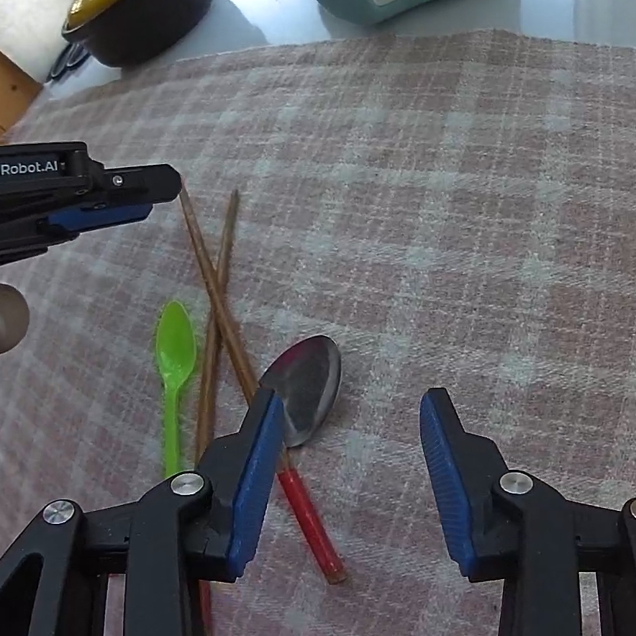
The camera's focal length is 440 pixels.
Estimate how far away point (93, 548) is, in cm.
6.0
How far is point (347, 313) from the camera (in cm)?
18.2
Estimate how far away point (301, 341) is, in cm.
17.7
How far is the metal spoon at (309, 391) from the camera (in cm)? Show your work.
Actual span ≈ 3.2 cm
Endpoints: (290, 347), (323, 422)
Apparent span = √((323 - 290)² + (422 - 347)²) = 82 px
Distance = focal length × actual span / apparent span = 440 × 3.2 / 82 = 17.2 cm
